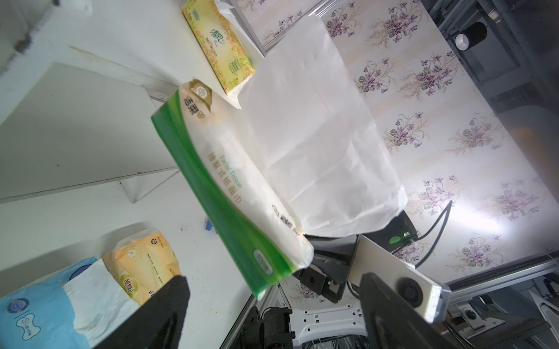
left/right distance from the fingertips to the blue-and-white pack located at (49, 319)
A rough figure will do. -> 258 millimetres to the left
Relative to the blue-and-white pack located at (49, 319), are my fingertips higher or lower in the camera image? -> higher
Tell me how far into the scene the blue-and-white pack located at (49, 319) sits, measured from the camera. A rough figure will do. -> 222 millimetres
